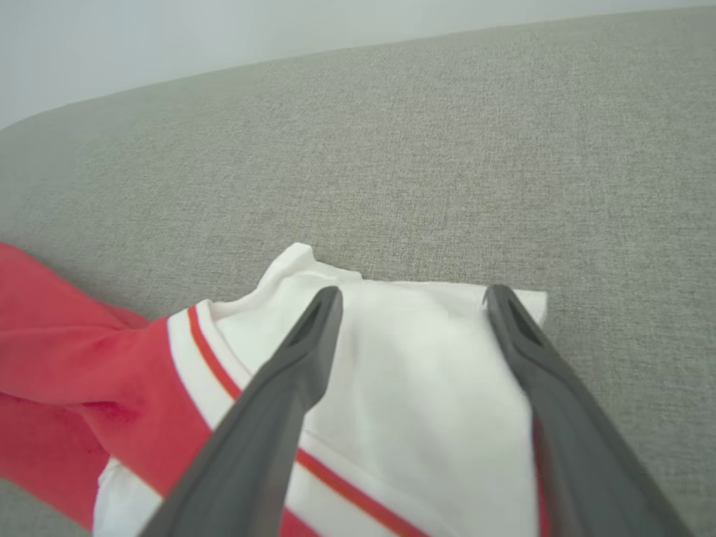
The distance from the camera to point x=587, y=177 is 16.7cm.
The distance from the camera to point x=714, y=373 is 11.1cm.
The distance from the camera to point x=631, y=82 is 19.5cm.
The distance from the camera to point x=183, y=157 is 28.2cm.
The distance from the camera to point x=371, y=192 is 20.2cm.
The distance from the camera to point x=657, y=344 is 12.1cm.
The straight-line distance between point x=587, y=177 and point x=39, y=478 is 28.9cm.
